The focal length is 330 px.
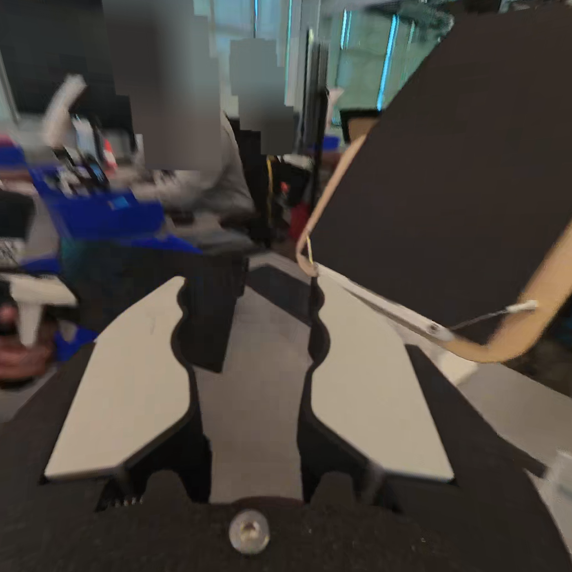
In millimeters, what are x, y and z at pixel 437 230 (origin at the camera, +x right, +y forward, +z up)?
(179, 425, 63)

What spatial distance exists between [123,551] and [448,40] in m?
0.69

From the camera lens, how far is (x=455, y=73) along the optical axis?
0.51 meters

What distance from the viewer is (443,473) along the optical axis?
0.205 ft

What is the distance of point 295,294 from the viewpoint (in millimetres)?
713

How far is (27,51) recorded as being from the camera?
9.177 ft

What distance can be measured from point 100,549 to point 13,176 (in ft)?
6.80

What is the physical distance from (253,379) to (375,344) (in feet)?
1.32

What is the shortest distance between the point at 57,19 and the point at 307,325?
3898 millimetres

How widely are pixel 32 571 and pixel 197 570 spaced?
2.3 cm

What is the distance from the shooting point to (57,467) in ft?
0.18

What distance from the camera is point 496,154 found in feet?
1.38

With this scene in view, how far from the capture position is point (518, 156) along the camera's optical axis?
40.4 centimetres

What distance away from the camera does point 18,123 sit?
3890 mm

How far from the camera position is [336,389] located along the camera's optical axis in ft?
0.26

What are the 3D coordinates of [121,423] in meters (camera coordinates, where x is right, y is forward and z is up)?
(-0.035, 0.064, -0.029)

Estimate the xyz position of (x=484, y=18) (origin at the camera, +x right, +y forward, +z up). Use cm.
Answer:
(28.0, 53.4, 38.2)
